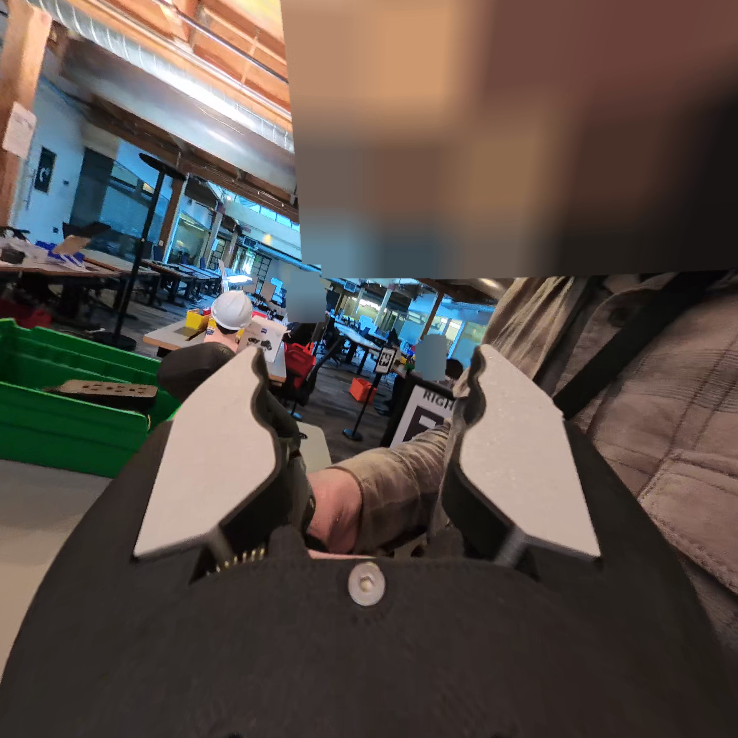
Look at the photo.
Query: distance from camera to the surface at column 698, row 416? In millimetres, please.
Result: Depth: 127 millimetres.
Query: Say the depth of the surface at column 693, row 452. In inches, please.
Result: 4.8 inches or so.
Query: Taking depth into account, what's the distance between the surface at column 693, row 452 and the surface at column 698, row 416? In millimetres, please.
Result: Approximately 16 millimetres.
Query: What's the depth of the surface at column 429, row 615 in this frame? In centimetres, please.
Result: 4.6 centimetres from the camera.
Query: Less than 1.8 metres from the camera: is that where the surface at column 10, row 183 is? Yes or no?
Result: No.
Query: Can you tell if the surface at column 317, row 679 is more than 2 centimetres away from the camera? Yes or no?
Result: Yes.
